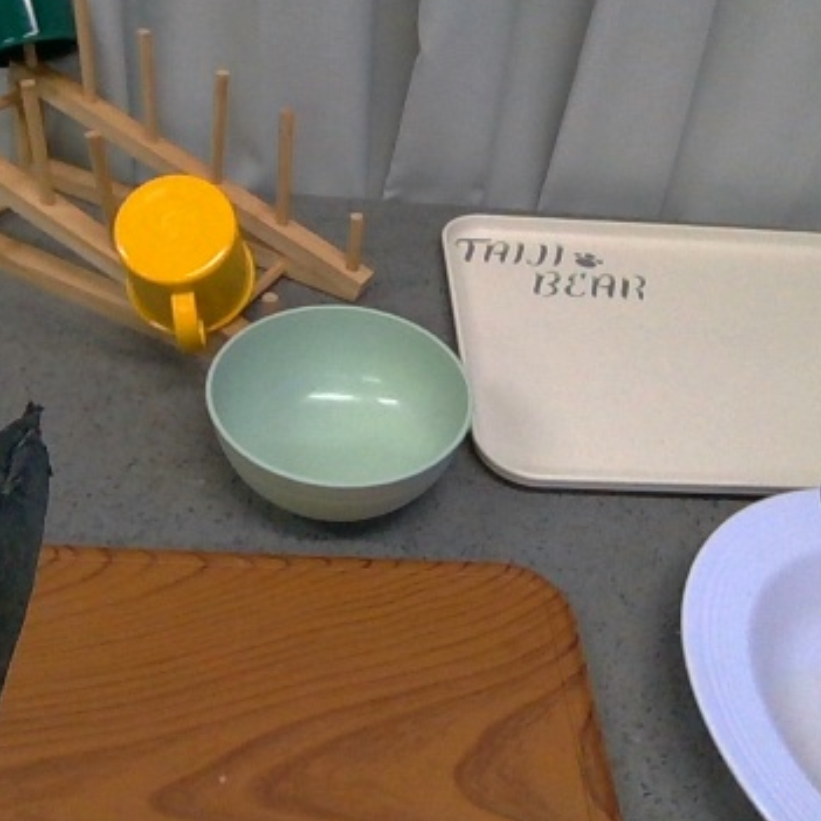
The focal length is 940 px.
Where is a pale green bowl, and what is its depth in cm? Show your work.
Pixel: (335, 398)
Edges: (209, 412), (468, 412)
Size in pixels = 468 - 209 = 259 px
Physical size ≈ 13.2 cm
Depth = focal length · physical size / size in pixels = 940 · 13.2 / 259 = 47.9 cm
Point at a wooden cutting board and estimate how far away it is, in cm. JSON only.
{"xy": [190, 688], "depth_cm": 38.3}
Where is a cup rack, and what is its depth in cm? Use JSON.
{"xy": [59, 199], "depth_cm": 59.9}
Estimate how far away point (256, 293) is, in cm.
62.0
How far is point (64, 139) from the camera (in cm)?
73.7
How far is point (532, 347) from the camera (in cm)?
61.1
